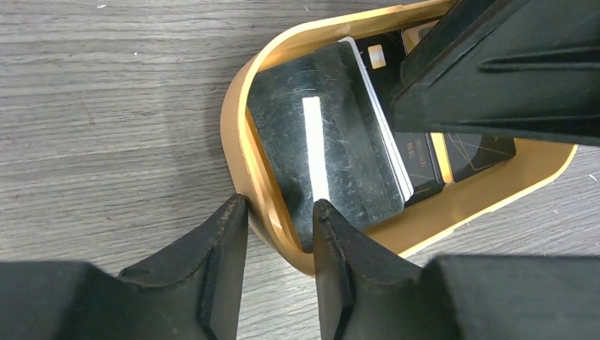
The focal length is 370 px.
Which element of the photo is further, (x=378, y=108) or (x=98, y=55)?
(x=378, y=108)

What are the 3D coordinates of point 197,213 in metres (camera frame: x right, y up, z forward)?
(-0.046, -0.019, 0.161)

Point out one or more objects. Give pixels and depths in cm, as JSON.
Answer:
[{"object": "credit cards", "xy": [324, 151], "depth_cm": 16.5}, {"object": "oval wooden tray", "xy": [240, 118], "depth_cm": 12.4}]

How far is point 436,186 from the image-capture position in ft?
0.65

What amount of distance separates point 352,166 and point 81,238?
11.8cm

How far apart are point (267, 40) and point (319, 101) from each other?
3.9 cm

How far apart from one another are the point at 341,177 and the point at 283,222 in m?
0.03

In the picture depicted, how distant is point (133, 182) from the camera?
150 millimetres

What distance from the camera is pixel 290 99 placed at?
160 millimetres

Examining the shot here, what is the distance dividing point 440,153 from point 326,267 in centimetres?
11.4

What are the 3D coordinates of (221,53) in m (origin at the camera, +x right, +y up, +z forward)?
(-0.035, 0.052, 0.163)

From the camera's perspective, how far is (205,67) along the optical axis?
0.16 meters

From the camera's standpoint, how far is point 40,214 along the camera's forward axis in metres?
0.14

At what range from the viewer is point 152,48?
0.494ft

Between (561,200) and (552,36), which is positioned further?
(561,200)

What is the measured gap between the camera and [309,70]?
0.532ft

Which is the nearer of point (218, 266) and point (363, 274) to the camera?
point (363, 274)

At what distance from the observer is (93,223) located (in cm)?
14.4
